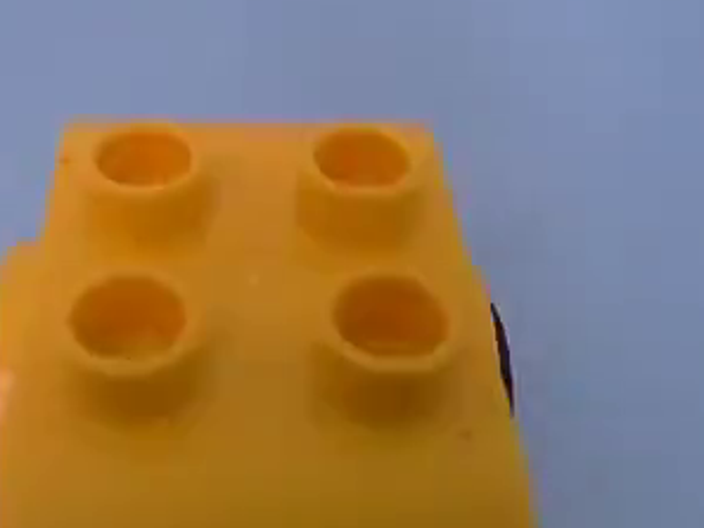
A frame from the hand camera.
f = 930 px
Which object, the point at [406, 15] or the point at [413, 235], has more distance to the camera? Format: JSON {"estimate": "point at [406, 15]"}
Measured from the camera, is the point at [641, 453] farther than the point at [119, 233]? Format: JSON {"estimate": true}
What's the distance from my viewpoint to the point at [60, 429], in inches? Format: JSON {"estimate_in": 2.7}
What's the camera's distance to the point at [240, 266], in inches? Format: JSON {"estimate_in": 3.1}
I want to know how far the point at [119, 233] is from the point at [406, 15]. Answer in inches. Format: JSON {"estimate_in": 5.1}
Work out how far the point at [261, 469] is from the camera's viewpoint. Answer in inches. Format: JSON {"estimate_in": 2.7}
